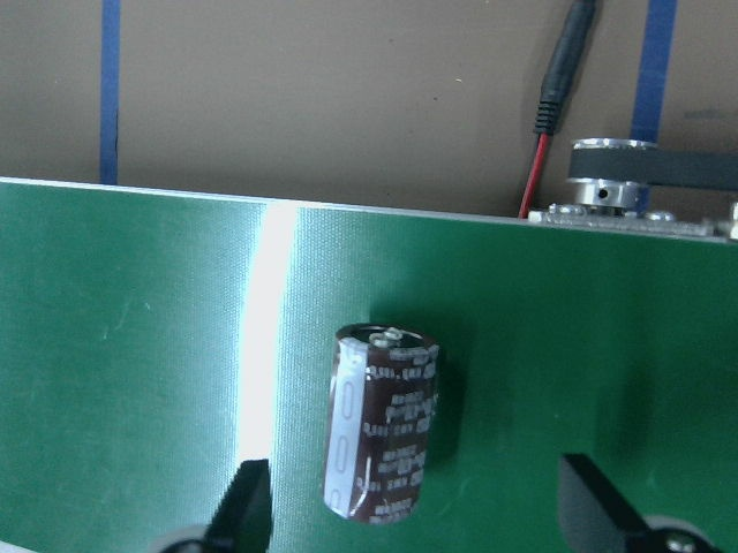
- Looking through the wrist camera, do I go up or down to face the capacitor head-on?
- Up
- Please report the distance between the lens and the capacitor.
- 5.6 inches
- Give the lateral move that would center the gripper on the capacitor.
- Left 0.4 inches
